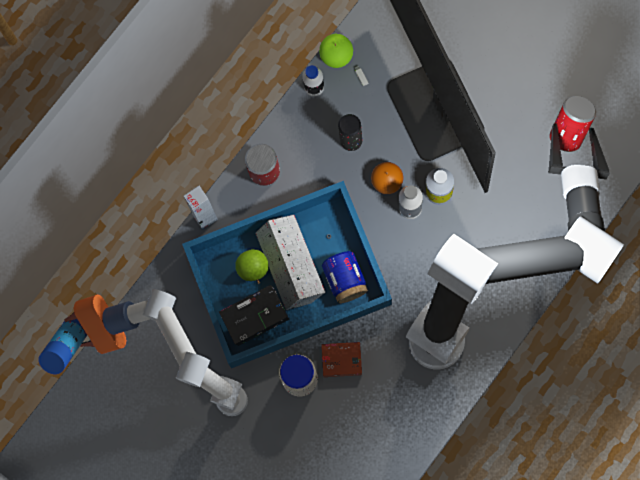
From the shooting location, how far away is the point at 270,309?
3789 millimetres

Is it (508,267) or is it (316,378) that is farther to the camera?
(316,378)

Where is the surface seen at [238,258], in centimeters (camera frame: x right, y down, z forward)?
(-18.7, 4.3, 387.2)

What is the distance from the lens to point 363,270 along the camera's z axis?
12.874ft

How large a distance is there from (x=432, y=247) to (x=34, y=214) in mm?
996

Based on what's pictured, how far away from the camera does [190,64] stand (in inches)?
175.72

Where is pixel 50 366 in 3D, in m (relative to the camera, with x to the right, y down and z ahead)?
(-0.577, 0.271, 3.607)

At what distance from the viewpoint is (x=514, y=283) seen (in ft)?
12.806

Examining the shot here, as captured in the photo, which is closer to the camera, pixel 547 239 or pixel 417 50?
pixel 547 239

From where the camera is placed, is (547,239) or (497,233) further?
(497,233)

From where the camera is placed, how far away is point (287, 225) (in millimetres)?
3879

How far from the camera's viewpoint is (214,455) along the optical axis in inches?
151.47

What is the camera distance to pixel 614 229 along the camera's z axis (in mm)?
4548

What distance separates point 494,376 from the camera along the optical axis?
12.655ft

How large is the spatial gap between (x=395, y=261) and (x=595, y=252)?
0.636 metres

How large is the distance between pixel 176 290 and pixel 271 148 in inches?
15.77

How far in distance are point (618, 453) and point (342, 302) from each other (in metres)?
0.993
